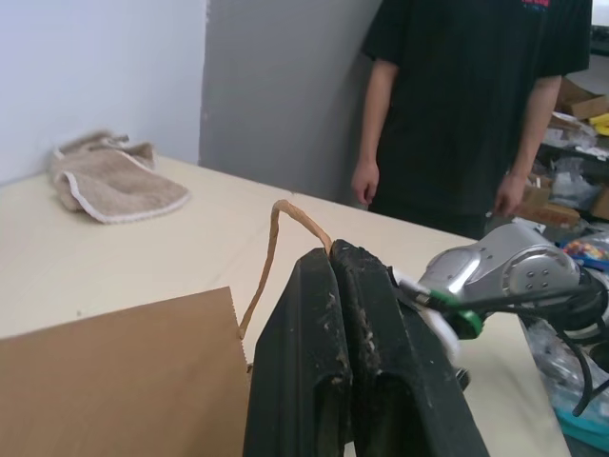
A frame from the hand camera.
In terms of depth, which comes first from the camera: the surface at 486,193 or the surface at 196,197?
The nearer to the camera, of the surface at 486,193 and the surface at 196,197, is the surface at 196,197.
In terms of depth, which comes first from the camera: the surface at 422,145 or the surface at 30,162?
The nearer to the camera, of the surface at 422,145 and the surface at 30,162, is the surface at 30,162.
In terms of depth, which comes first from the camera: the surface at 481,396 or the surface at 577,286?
The nearer to the camera, of the surface at 481,396 and the surface at 577,286, is the surface at 577,286.
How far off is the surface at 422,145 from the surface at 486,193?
A straight line from the surface at 486,193 to the surface at 422,145 would be 7.9 inches long.
